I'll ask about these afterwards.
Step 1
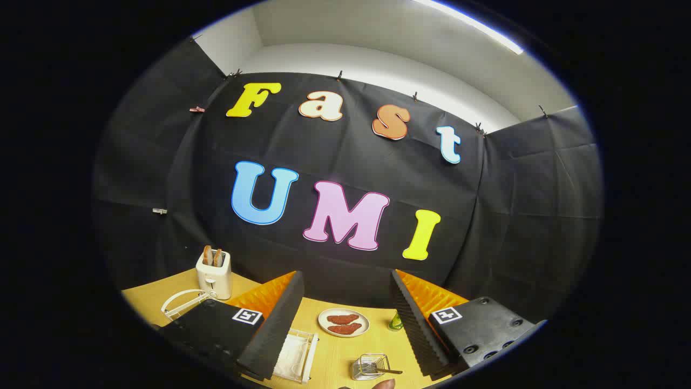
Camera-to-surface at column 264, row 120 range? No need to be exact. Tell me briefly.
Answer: Roughly 76 cm from the viewpoint.
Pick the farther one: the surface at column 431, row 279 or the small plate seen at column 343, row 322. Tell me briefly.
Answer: The surface at column 431, row 279 is further.
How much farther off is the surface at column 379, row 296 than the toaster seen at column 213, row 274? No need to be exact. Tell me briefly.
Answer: 39 cm farther.
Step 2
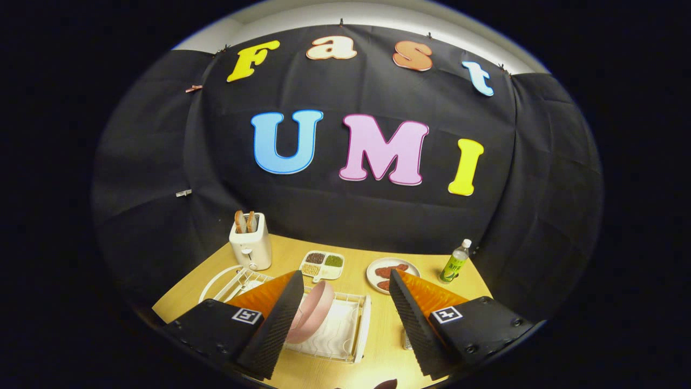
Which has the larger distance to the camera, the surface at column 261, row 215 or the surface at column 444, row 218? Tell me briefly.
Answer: The surface at column 444, row 218 lies farther out.
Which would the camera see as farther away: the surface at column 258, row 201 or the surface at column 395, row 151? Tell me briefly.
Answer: The surface at column 258, row 201 is more distant.
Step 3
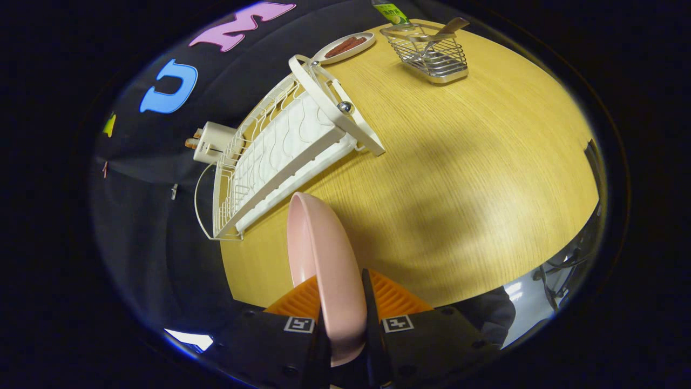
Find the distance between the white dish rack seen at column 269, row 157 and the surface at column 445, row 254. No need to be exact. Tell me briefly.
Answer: Estimated: 38 cm.
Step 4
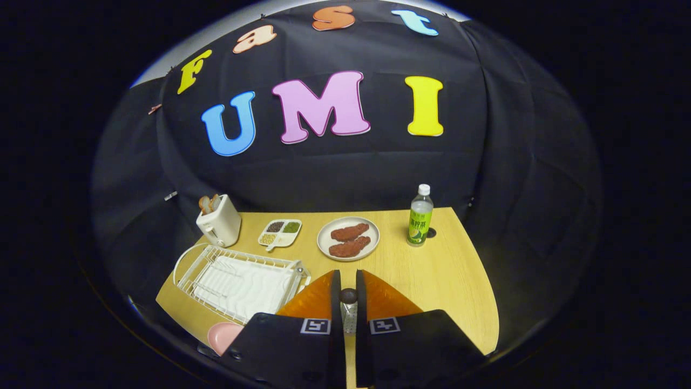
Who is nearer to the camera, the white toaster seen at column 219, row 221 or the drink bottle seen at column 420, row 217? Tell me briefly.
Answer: Going with the drink bottle.
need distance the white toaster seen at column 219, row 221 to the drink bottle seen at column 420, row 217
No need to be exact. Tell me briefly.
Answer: It comes to 67 cm.
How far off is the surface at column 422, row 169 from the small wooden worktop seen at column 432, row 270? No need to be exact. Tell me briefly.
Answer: Just about 48 cm.
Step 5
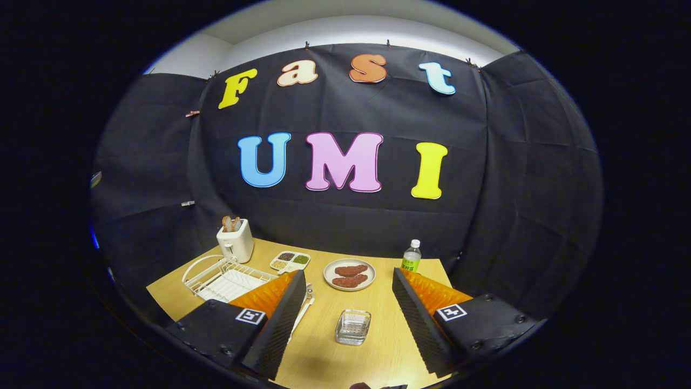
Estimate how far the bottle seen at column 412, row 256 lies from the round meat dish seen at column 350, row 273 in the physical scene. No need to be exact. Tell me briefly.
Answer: I'd say 25 cm.
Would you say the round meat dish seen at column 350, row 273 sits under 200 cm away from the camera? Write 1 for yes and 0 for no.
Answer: 1
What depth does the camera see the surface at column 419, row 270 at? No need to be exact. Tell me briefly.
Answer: 64 cm from the camera.
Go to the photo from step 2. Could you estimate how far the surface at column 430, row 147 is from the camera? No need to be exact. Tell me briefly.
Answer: The depth is 67 cm.
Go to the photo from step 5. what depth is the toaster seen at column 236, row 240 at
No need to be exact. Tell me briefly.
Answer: Roughly 61 cm.
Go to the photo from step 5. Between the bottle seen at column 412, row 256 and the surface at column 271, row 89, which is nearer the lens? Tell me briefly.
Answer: The bottle seen at column 412, row 256 is nearer.
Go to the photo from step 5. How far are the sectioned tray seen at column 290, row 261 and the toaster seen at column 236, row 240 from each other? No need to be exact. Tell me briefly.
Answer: approx 26 cm
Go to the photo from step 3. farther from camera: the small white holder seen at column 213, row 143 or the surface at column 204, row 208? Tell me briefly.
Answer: The more distant is the surface at column 204, row 208.
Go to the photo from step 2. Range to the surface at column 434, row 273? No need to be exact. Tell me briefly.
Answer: Somewhere near 60 cm.
